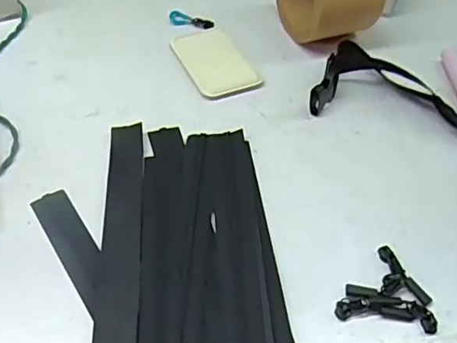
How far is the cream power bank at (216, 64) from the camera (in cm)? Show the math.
Edge pixels: (169, 43), (262, 81)
Real size ≈ 10.7 cm
Size in the image = √((262 − 169)² + (81 − 43)²) = 100 px
Focal length ≈ 530 px
Depth = focal length × real size / size in the image = 530 × 10.7 / 100 = 56.7 cm
